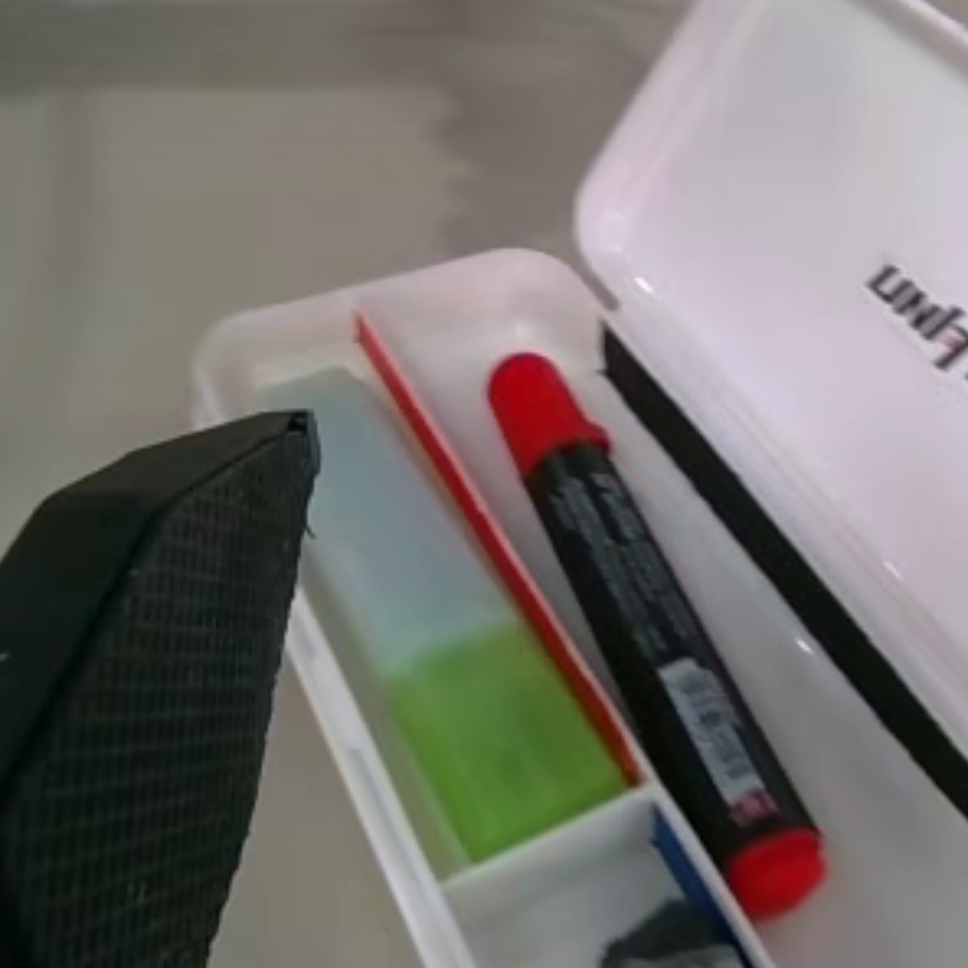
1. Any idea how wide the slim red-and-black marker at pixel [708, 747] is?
0.7 inches
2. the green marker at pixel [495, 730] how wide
1.0 inches
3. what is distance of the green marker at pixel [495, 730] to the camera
8.3 inches
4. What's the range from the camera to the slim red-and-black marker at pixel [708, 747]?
8.3 inches
